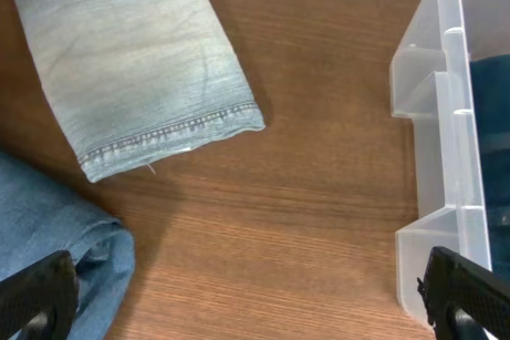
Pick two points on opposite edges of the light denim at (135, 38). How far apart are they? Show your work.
True span ≈ 16.0 cm
Edge pixels: (37, 71), (213, 13)
Span in pixels = √((213 − 37)² + (71 − 13)²) = 185 px
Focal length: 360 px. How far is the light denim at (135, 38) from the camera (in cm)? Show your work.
Distance from the camera = focal length × true span / span in pixels = 360 × 16.0 / 185 = 31.1 cm
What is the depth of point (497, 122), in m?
0.268
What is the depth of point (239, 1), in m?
0.372
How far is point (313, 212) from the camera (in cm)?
30.6
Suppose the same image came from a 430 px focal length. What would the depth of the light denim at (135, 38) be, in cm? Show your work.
Distance from the camera = focal length × true span / span in pixels = 430 × 16.0 / 185 = 37.2 cm
